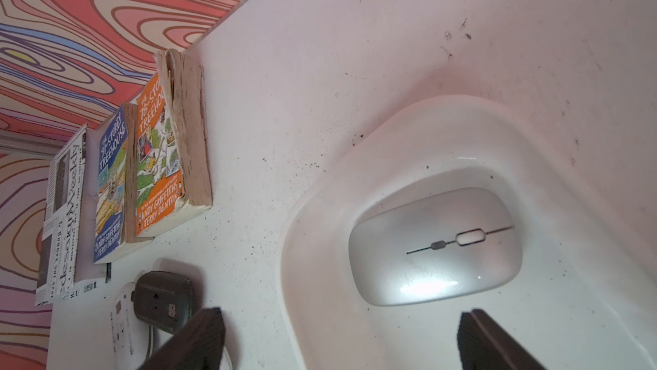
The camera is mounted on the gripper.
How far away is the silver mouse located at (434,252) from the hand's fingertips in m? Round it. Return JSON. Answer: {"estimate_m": 0.10}
